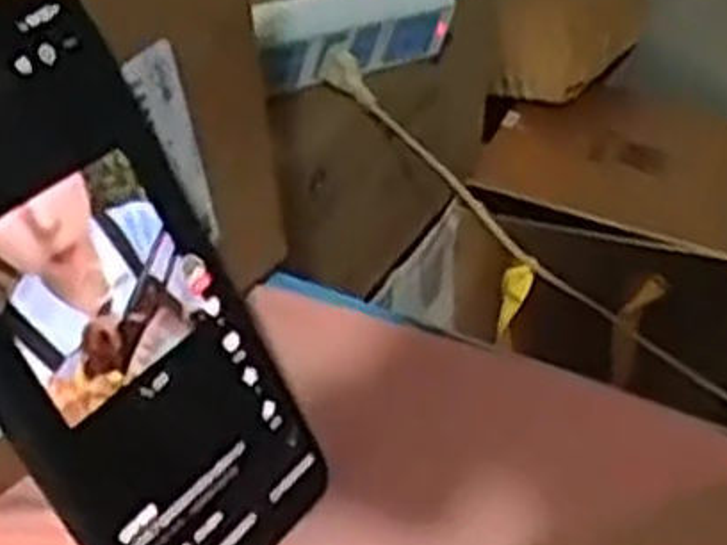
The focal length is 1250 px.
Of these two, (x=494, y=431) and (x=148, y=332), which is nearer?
(x=148, y=332)

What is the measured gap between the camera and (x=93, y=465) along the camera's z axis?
33.2 centimetres

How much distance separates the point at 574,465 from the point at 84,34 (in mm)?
194

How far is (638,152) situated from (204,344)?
0.656 m

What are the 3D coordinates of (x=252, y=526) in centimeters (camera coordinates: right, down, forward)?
(-3.1, 7.3, 36.7)

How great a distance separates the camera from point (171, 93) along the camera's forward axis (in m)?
0.403

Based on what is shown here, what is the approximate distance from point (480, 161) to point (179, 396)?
2.249 feet

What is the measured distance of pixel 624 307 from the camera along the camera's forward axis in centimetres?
90.0

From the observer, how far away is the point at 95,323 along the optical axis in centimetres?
33.8

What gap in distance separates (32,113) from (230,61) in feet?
0.330

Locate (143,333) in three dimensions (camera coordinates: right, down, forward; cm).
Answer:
(-5.7, 1.7, 34.9)

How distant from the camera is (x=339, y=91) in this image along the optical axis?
739mm

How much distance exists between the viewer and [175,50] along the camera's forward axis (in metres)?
0.401

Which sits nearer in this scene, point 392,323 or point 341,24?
point 392,323

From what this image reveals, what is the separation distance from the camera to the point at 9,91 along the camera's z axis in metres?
0.330

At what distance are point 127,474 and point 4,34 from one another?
113 millimetres

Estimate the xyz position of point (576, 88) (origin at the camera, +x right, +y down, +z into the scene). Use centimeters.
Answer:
(16.8, -14.6, 98.6)

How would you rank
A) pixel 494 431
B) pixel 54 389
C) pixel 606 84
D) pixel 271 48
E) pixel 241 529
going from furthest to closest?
pixel 606 84
pixel 271 48
pixel 494 431
pixel 241 529
pixel 54 389

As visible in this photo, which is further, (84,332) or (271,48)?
(271,48)

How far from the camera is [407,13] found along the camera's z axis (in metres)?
0.742

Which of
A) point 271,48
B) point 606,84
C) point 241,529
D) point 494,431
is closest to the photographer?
point 241,529

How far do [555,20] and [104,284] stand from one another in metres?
0.680

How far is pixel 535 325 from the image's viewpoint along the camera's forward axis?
0.935 meters
